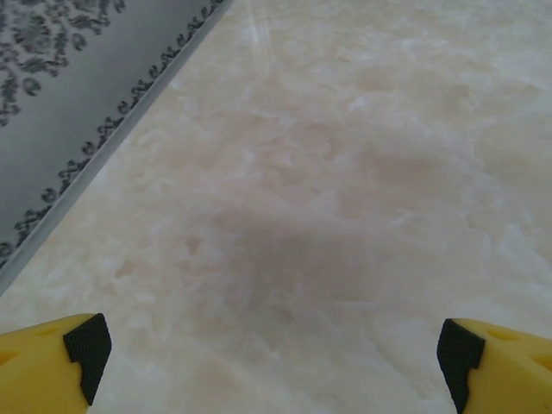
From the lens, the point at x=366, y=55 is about 0.296 metres away.
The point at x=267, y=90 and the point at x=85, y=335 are 0.251 metres apart.
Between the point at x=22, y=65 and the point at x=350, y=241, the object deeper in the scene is the point at x=22, y=65.
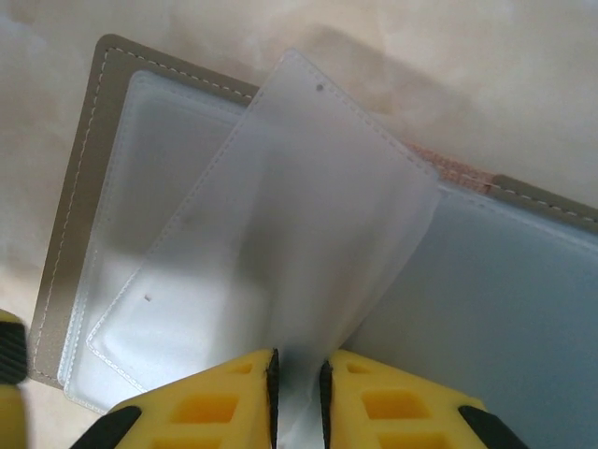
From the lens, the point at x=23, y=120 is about 0.112 metres away.
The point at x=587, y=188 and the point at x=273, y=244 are 0.069 metres apart.
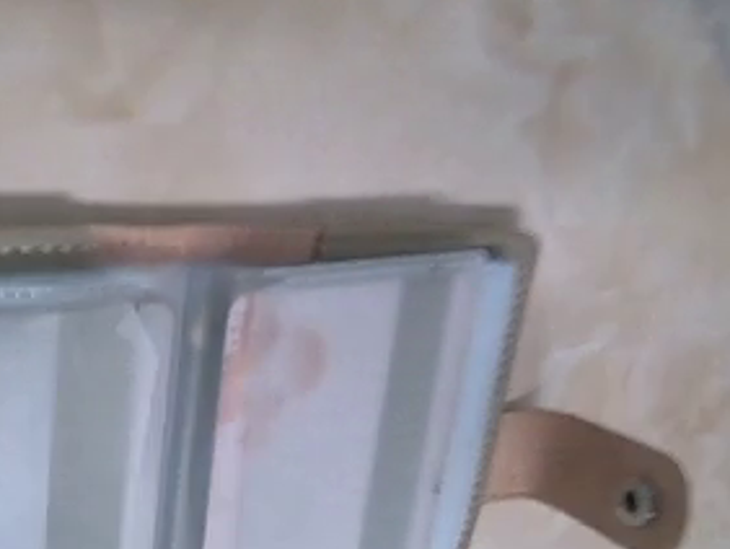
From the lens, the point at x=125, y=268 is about 0.145 metres away.
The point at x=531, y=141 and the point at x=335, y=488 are 0.079 metres apart.
